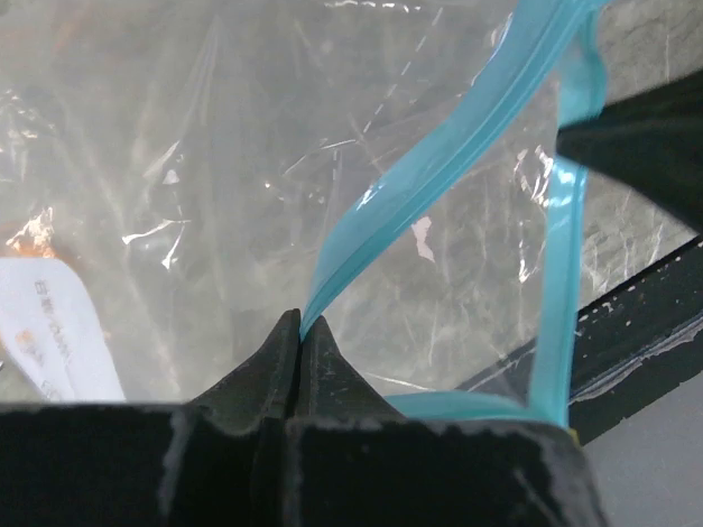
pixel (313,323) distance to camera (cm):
13
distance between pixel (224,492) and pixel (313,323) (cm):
8
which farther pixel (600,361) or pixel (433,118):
pixel (600,361)
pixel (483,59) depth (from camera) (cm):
29
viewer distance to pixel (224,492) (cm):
5
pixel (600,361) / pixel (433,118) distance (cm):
24
